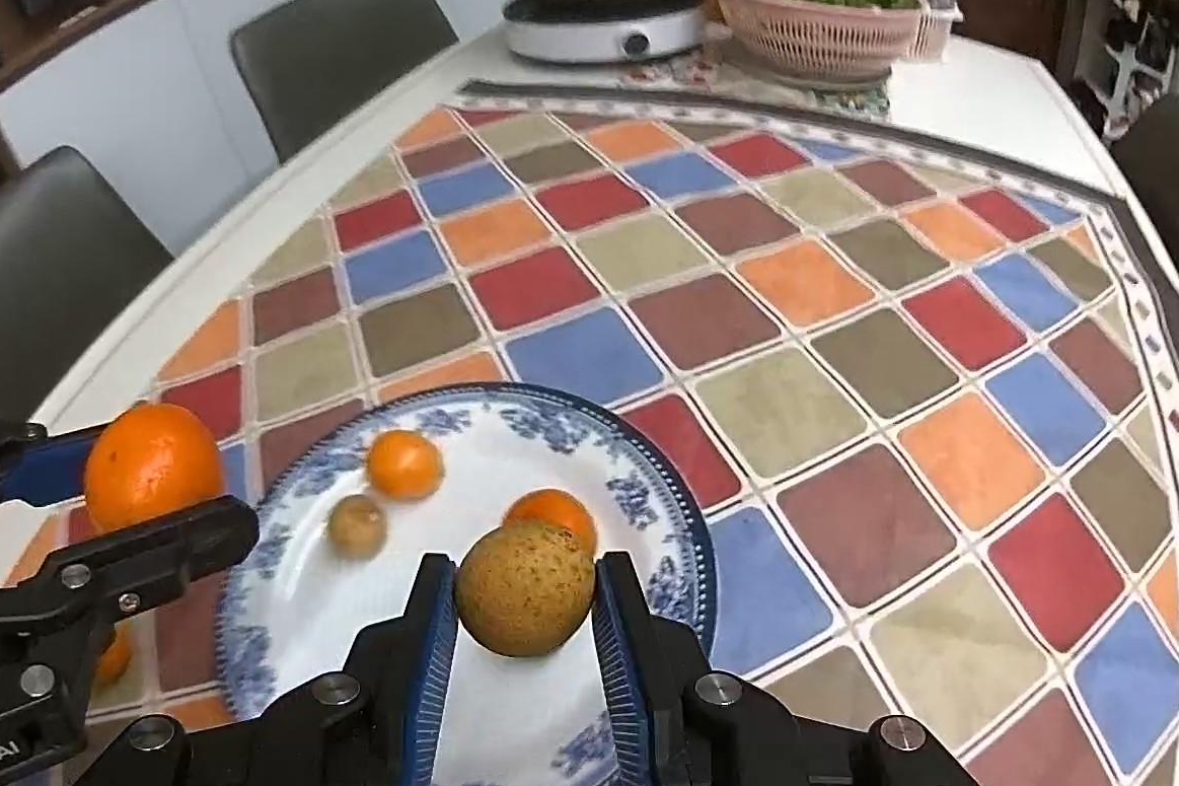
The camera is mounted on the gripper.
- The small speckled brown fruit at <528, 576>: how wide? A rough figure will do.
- 24 mm
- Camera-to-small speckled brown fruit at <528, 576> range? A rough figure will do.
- 106 mm
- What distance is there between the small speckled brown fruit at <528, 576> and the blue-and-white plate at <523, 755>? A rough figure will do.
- 141 mm
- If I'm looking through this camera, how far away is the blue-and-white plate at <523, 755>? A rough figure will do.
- 206 mm
